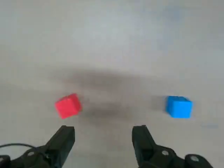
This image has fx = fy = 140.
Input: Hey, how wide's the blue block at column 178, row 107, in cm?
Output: about 5.3cm
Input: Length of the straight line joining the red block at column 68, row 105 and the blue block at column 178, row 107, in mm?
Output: about 210mm
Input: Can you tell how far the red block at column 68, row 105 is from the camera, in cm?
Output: about 25.5cm
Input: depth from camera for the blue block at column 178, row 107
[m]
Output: about 0.259m
